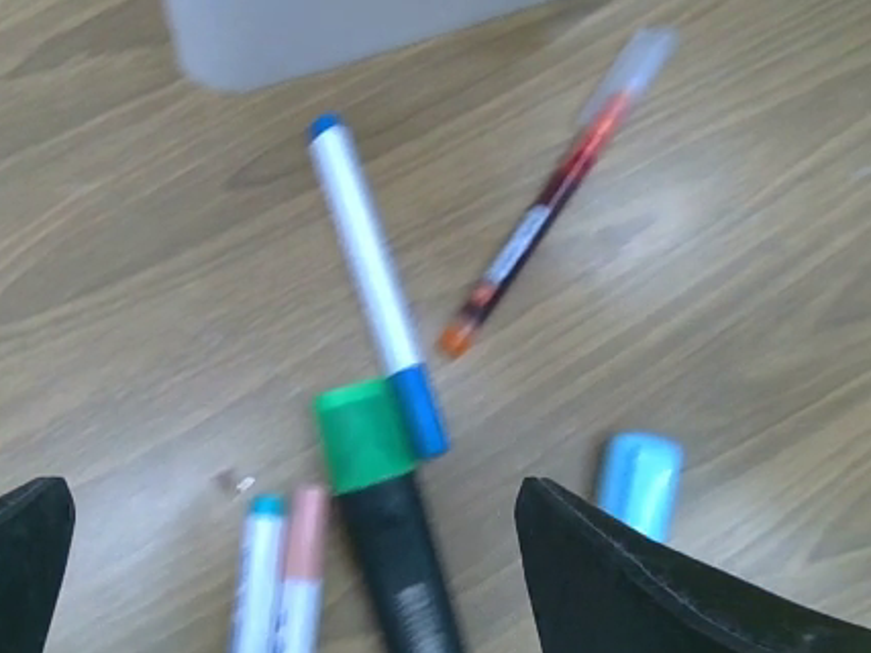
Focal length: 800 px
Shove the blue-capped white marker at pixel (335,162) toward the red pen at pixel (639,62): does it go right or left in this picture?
right
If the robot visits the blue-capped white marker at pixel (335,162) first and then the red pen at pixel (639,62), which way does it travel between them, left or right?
right
